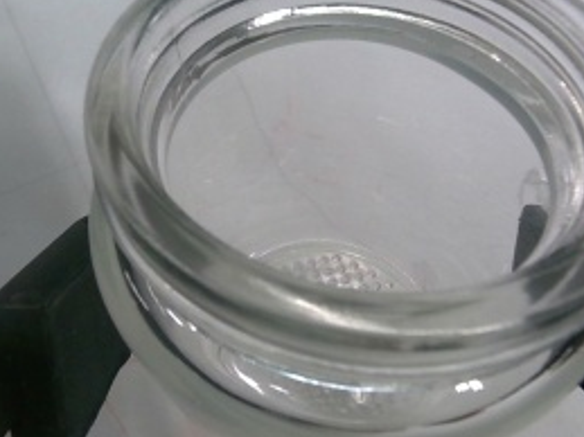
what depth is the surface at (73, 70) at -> I'd estimate 29.3 cm.
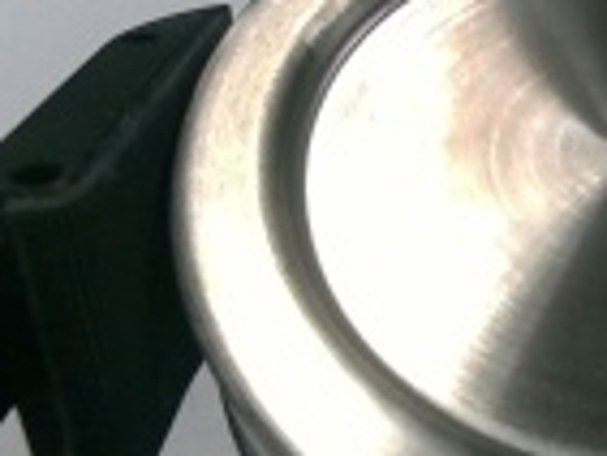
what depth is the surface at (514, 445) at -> I'd estimate 6.7 cm.
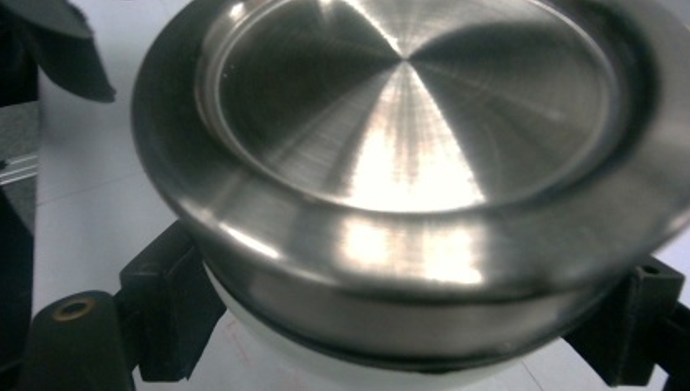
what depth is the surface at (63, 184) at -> I'd estimate 21.6 cm.
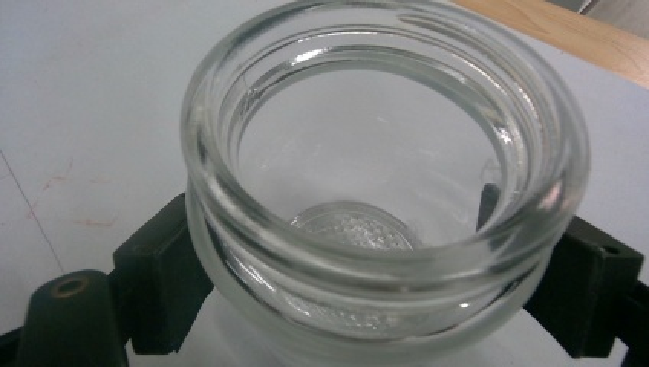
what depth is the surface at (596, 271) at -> I'd estimate 6.6 cm.
